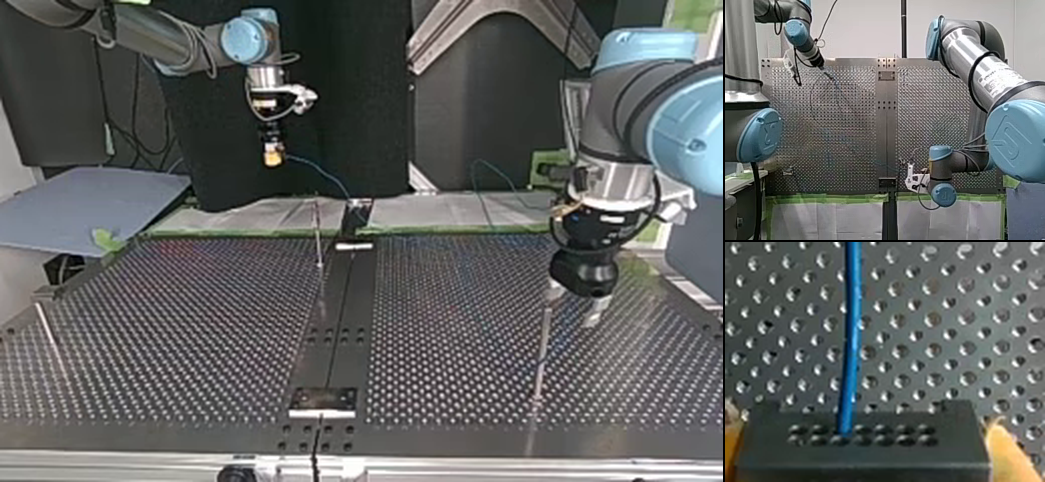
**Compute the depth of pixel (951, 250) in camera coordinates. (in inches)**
Somewhere near 15.8 inches.

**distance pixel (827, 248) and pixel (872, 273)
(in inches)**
1.2 inches

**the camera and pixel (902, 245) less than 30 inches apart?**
Yes

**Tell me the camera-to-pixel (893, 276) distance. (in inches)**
Estimated at 16.0 inches.

